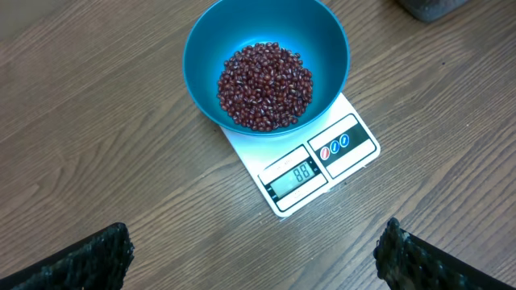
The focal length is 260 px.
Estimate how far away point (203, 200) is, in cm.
33.4
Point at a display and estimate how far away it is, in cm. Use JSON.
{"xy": [300, 173], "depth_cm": 31.7}
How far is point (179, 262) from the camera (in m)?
0.318
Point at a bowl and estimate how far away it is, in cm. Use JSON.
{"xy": [239, 23], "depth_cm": 31.1}
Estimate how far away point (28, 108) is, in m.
0.386
